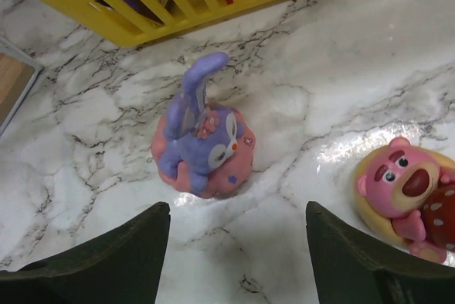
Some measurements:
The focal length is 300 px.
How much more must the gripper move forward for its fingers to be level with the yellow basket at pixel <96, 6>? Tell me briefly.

About 8.3 centimeters.

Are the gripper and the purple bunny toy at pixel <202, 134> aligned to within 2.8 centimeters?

No.

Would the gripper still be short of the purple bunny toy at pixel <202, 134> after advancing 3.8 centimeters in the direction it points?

No.

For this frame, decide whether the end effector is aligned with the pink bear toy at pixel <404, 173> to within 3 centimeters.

No.

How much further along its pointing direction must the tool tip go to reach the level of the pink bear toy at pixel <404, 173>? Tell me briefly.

0.7 centimeters or so.

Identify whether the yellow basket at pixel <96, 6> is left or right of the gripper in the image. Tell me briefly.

My answer: left.

